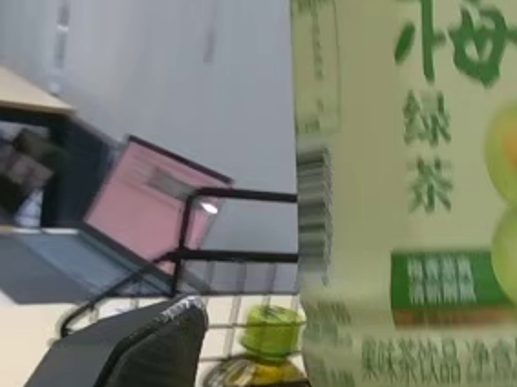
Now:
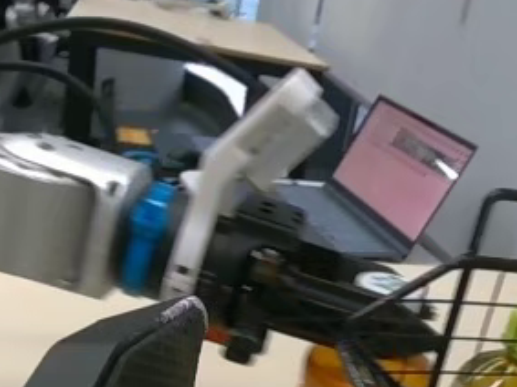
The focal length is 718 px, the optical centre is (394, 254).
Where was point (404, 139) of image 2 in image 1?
[158, 178]
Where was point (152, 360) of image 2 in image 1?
on the gripper
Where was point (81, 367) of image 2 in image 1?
on the gripper
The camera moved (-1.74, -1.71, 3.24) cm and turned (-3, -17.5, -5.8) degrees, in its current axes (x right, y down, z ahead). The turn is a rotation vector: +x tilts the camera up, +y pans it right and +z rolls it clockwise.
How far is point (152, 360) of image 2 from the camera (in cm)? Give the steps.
Same point in image 1: it moves with the camera, so can't triangulate
Depth by eye ≈ 8.0 cm
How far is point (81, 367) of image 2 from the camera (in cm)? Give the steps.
Same point in image 1: it moves with the camera, so can't triangulate
Depth by eye ≈ 7.1 cm
